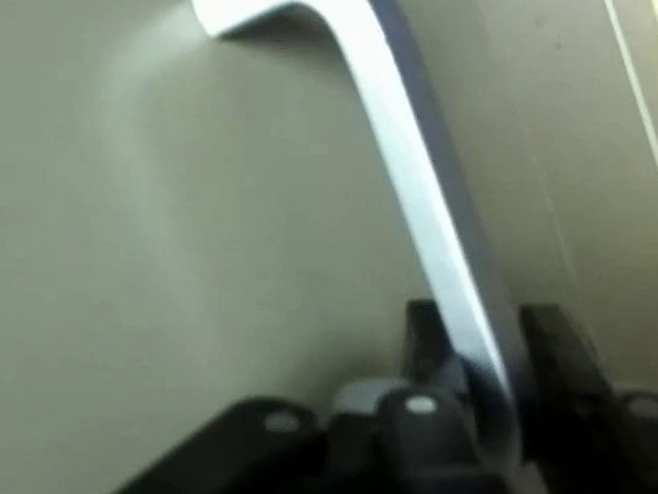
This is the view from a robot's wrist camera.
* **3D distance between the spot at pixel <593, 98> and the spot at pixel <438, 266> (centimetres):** 15
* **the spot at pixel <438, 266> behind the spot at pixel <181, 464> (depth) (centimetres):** 4
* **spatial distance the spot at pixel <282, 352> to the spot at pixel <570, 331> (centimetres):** 5
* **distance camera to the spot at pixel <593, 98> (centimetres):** 28
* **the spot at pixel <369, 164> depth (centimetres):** 20
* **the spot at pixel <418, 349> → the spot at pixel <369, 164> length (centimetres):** 6
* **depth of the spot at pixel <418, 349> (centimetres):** 15
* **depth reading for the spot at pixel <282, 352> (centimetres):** 17
